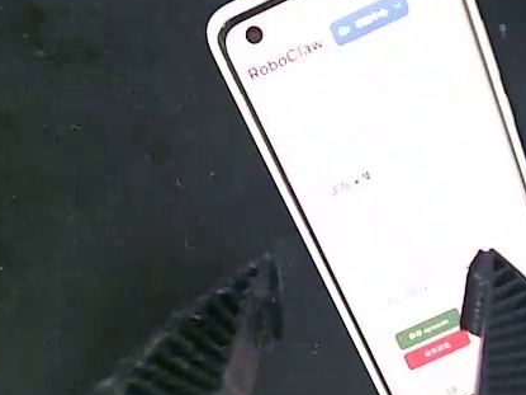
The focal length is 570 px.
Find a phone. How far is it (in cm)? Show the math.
Pixel: (391, 182)
Endpoints: (299, 229), (516, 127)
Size in the image = sqrt((516 - 299)^2 + (229 - 127)^2) = 240 px
Real size ≈ 7.8 cm
Distance from the camera = focal length * real size / size in the image = 570 * 7.8 / 240 = 18.5 cm
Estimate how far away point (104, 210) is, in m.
0.181
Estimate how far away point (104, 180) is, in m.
0.178
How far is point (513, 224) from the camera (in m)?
0.197
